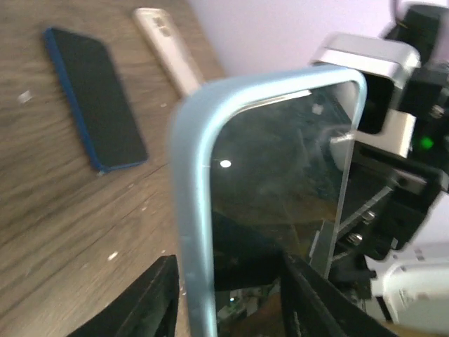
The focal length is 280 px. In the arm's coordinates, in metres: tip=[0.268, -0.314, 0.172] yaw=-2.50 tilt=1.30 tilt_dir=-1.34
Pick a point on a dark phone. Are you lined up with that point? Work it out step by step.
Dark phone: pixel (111, 138)
Going straight down, the gripper lands at: (14, 319)
Error right in the picture ~ 0.016 m
Error up in the picture ~ 0.163 m
Picture right, in the arm's axes = (cos(yaw), sin(yaw)) = (cos(-2.50), sin(-2.50)) = (-0.801, -0.598)
Picture up, in the arm's axes = (-sin(yaw), cos(yaw)) = (0.598, -0.801)
Move = error right * picture right + error up * picture up = 0.016 * (-0.801, -0.598) + 0.163 * (0.598, -0.801) = (0.085, -0.140) m
New position = tip + move = (0.268, -0.314) + (0.085, -0.140) = (0.353, -0.454) m
Length of the move = sqrt(0.085**2 + (-0.140)**2) = 0.164 m
Lined up (within 0.02 m)? 0.164 >= 0.02, so no
